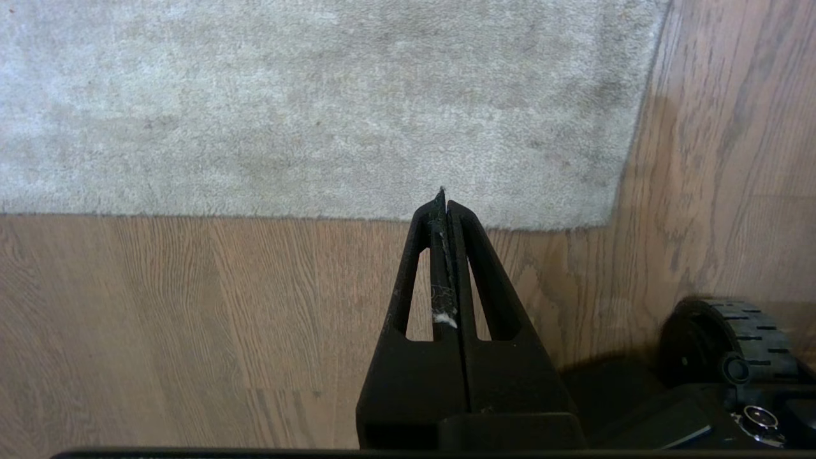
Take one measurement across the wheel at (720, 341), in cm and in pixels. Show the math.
Actual span ≈ 13.8 cm
Endpoints: (659, 343), (787, 339)
Span in the image = √((787 - 659)² + (343 - 339)²) = 128 px
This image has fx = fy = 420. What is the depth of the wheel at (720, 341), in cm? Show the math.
Distance from the camera = focal length × actual span / span in the image = 420 × 13.8 / 128 = 45.3 cm
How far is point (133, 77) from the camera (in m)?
0.43
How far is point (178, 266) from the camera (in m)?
0.53
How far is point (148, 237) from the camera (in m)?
0.52
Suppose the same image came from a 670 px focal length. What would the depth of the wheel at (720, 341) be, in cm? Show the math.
Distance from the camera = focal length × actual span / span in the image = 670 × 13.8 / 128 = 72.2 cm
